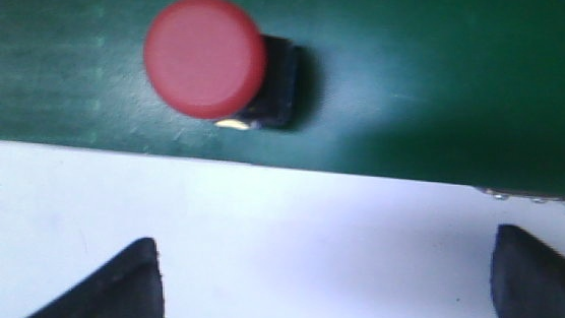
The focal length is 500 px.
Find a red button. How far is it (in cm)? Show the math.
Pixel: (204, 46)
Endpoints: (144, 56), (265, 56)
Size in the image = 265 - 144 = 121 px
Actual size: about 3.7 cm
Distance = focal length * actual size / size in the image = 500 * 3.7 / 121 = 15.3 cm
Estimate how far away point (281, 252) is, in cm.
29.4
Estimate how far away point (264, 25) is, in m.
0.222
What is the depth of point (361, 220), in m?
0.288
